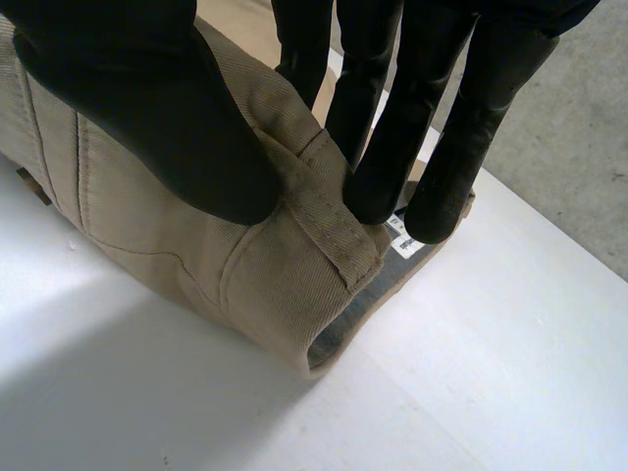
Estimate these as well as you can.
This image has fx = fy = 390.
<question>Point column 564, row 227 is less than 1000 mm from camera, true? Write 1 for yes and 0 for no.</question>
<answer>1</answer>
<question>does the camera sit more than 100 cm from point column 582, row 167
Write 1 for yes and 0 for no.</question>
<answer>0</answer>
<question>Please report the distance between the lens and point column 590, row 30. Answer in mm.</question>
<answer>523 mm.</answer>
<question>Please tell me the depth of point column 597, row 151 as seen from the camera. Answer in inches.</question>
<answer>22.1 in.</answer>
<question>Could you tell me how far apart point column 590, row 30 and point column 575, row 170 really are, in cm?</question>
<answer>19.1 cm.</answer>
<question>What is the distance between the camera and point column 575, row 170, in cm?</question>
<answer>58.1 cm.</answer>
